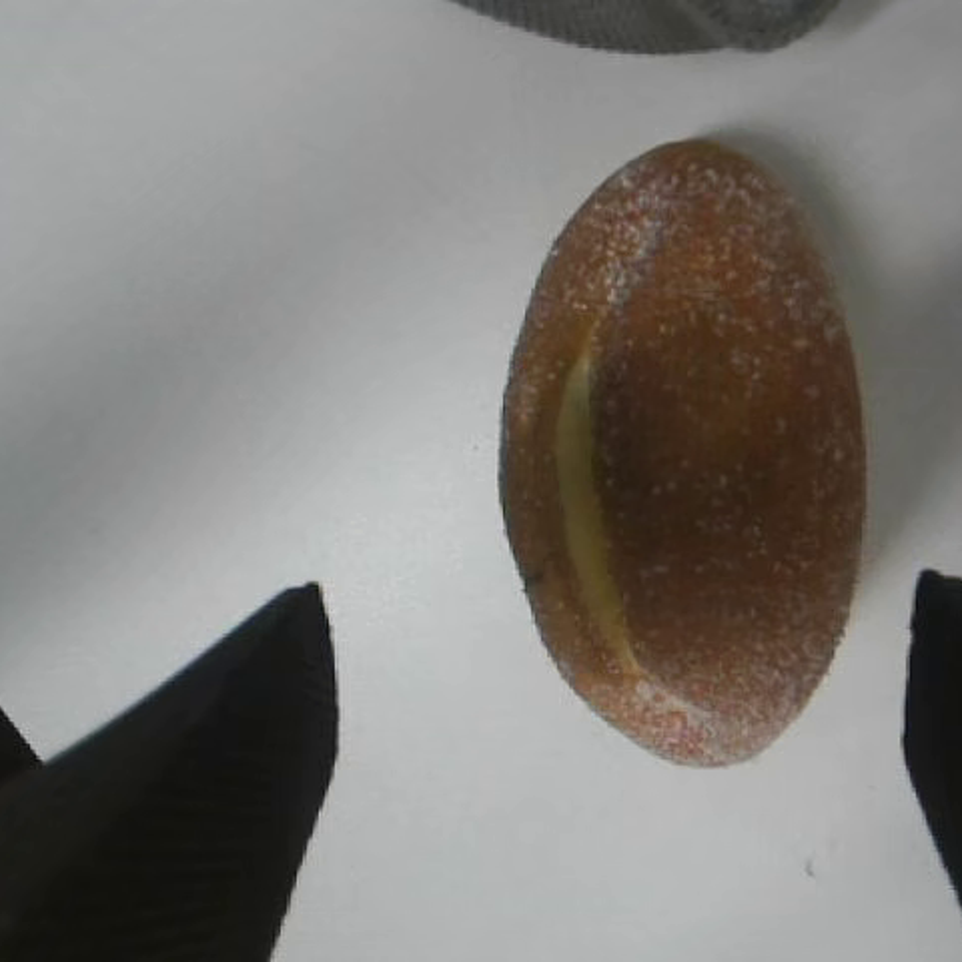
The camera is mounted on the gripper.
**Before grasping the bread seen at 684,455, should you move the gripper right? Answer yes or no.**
yes

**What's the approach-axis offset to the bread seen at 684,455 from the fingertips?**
0.04 metres

